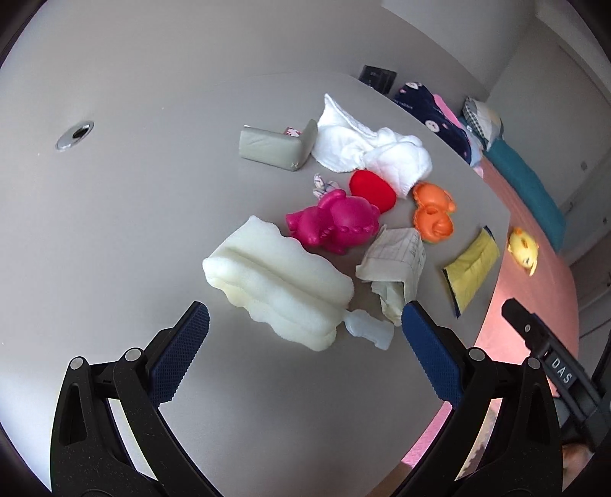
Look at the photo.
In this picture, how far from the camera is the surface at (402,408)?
Roughly 0.124 m
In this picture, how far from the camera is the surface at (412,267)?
Roughly 0.152 m
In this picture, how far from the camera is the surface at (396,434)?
Roughly 0.113 m
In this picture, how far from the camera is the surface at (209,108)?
Roughly 0.241 m
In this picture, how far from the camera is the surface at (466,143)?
Roughly 0.523 m
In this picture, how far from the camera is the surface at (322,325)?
Roughly 0.113 m
